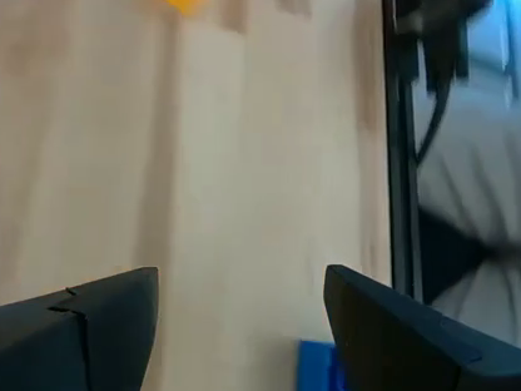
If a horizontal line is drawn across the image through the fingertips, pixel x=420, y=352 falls below it.
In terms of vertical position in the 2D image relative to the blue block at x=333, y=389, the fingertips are further up.
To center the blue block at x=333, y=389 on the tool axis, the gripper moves 5 centimeters right and 8 centimeters down.
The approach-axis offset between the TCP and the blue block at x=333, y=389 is 4 centimeters.
